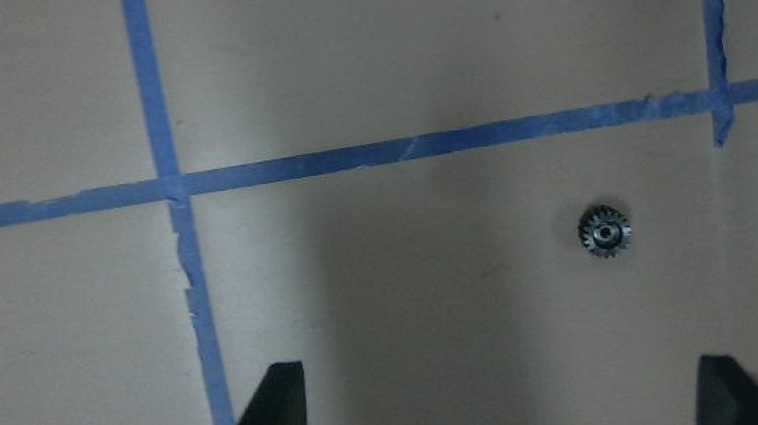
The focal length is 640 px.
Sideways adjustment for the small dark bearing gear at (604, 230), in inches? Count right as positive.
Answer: 2.2
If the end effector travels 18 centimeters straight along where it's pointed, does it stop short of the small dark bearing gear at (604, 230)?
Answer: no
